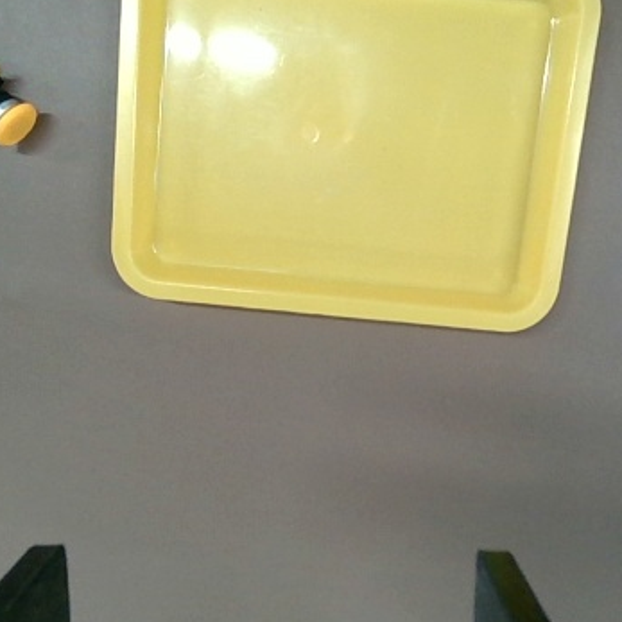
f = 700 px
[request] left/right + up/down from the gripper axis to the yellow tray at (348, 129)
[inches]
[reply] It's 1.3 inches to the right and 6.1 inches up.
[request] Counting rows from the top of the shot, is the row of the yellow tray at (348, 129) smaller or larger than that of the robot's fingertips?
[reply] The row number is smaller for the yellow tray at (348, 129).
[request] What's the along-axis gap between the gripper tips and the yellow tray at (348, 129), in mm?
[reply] Approx. 381 millimetres.
